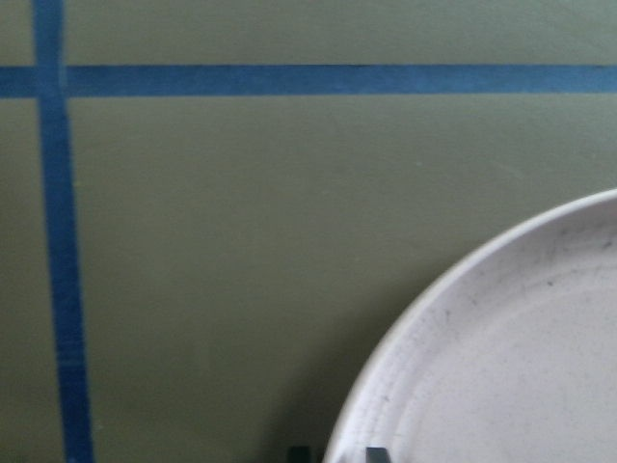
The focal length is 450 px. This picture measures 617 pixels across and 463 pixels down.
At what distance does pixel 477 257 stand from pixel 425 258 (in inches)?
0.78

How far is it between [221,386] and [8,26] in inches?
5.46

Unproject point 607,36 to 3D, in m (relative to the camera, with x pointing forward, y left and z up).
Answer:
(0.161, -0.108, 0.072)

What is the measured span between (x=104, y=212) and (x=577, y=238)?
6.33 inches

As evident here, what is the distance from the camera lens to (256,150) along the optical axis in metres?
0.154

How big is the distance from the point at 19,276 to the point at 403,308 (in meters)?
0.134

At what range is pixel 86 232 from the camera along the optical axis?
0.151 metres

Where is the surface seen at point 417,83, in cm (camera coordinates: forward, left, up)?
(15.7, -3.8, 5.3)

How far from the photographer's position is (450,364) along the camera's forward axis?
6.20 inches

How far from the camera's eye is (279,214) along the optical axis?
0.157m

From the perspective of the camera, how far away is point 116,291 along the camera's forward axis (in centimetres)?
15.5

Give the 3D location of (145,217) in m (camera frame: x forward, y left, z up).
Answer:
(0.153, 0.056, 0.006)

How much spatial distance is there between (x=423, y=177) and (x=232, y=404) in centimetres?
10.7

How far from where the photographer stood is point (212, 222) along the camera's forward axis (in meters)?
0.155

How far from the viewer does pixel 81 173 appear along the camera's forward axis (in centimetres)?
14.9

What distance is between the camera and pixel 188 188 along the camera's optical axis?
15.3 cm

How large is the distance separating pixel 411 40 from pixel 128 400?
0.527ft

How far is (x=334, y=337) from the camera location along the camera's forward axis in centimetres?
16.4
